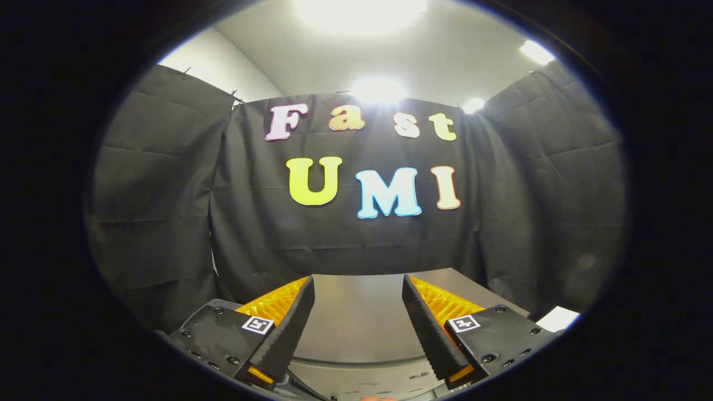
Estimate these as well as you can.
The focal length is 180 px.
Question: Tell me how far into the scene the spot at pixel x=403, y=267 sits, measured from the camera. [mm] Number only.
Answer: 844

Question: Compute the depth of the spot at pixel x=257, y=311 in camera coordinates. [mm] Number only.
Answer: 77

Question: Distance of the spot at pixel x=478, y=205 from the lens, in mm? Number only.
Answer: 913

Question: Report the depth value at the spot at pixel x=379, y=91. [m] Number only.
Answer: 1.035

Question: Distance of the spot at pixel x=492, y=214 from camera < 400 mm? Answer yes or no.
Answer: No.

